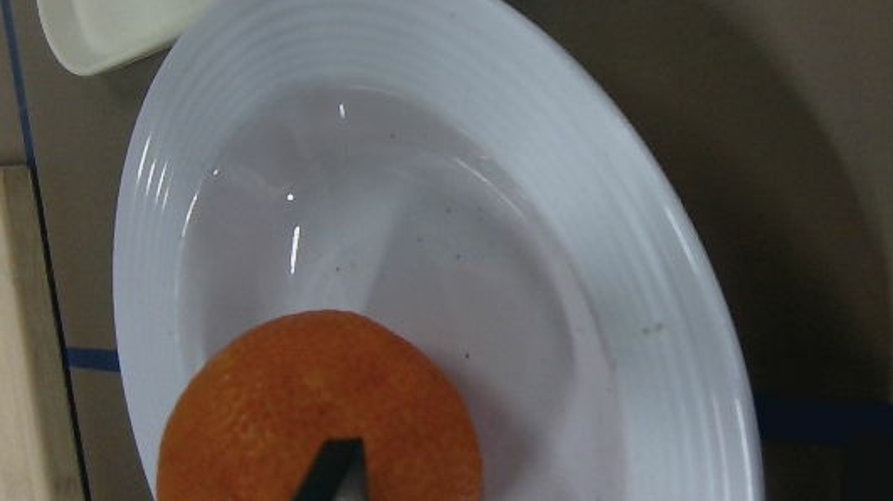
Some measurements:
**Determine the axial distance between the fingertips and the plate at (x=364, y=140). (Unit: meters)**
0.053 m.

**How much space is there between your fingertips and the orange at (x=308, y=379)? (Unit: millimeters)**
66 mm.

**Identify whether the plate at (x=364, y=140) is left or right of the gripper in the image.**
Left.

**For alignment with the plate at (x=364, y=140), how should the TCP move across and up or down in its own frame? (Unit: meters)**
Left: 0.059 m, up: 0.060 m.

